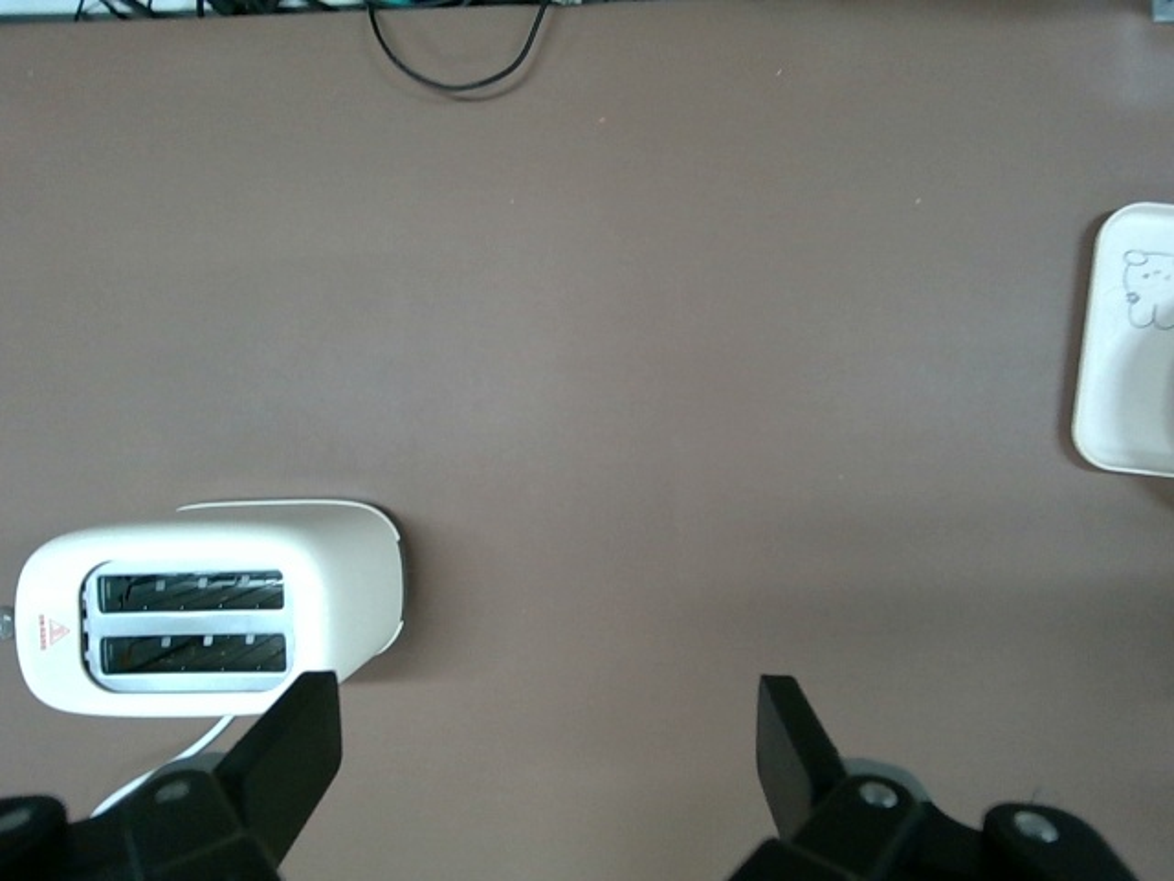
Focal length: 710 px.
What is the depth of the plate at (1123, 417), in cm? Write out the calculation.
Actual span ≈ 21.9 cm
Edges: (1123, 208), (1123, 470)
Span in pixels = 470 - 208 = 262 px
Distance from the camera = focal length × actual span / span in pixels = 710 × 21.9 / 262 = 59.3 cm
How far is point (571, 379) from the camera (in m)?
0.614
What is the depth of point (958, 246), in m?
0.599
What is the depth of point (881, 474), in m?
0.602
